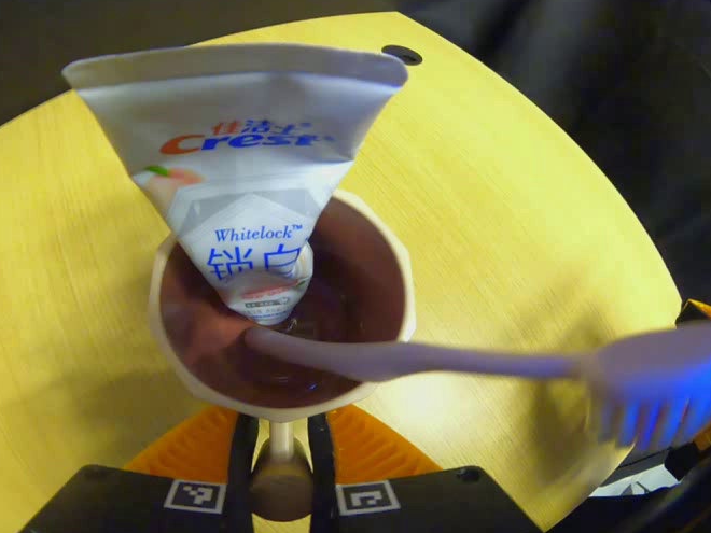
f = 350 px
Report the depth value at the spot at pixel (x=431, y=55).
approximately 14.1 in

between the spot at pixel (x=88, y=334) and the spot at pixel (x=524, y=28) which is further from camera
the spot at pixel (x=524, y=28)

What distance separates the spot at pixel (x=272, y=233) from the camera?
approximately 2.9 in

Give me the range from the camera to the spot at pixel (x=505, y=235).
approximately 10.4 in

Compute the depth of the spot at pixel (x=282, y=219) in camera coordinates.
approximately 2.8 in

